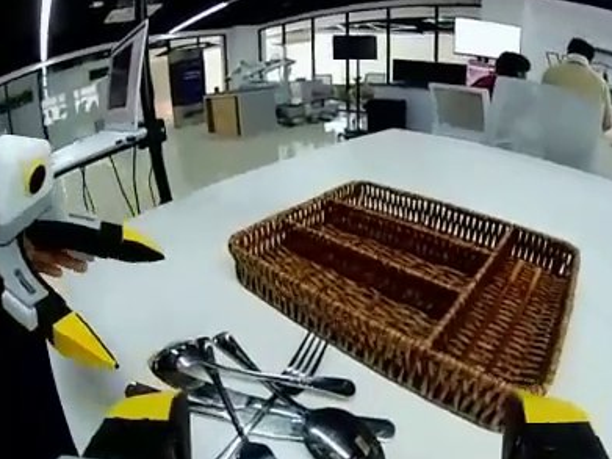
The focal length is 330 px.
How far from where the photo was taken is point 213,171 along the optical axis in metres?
3.459

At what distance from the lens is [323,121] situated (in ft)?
17.317

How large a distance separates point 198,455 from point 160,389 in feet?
0.257

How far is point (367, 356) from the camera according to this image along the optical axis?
0.260 metres

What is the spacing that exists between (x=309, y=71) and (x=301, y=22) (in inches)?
40.50

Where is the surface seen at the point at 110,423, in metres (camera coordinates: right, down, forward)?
(-0.060, 0.056, 0.073)

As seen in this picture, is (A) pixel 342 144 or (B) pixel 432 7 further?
(B) pixel 432 7

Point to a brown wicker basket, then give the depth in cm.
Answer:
[340, 325], 27.1 cm

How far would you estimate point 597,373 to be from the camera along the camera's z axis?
0.200 metres

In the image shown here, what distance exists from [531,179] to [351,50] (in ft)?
12.261

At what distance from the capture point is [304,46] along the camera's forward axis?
5491 millimetres

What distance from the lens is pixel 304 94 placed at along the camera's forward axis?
530.3cm

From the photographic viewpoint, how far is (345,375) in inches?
10.21

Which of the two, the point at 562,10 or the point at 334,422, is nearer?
the point at 334,422

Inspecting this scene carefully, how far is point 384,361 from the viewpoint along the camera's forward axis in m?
0.246

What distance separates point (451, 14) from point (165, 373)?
566.0cm

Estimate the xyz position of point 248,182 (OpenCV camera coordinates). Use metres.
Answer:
(-0.126, -0.102, 0.706)

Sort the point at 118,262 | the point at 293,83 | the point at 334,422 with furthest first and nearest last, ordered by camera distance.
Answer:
the point at 293,83 → the point at 118,262 → the point at 334,422
